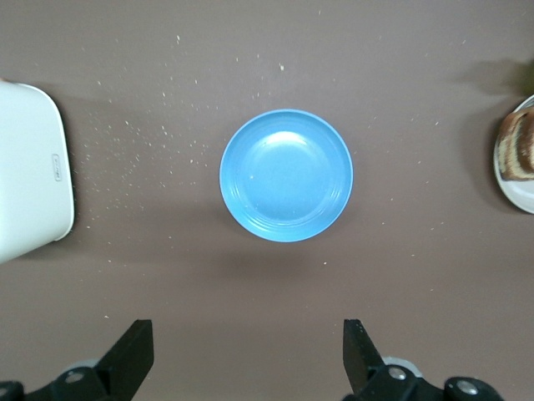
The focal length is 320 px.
to get to the blue plate at (286, 175), which way does the gripper go and how far on each axis
(Unit: cm) Answer: right 3.5 cm, up 7.6 cm, forward 34.1 cm
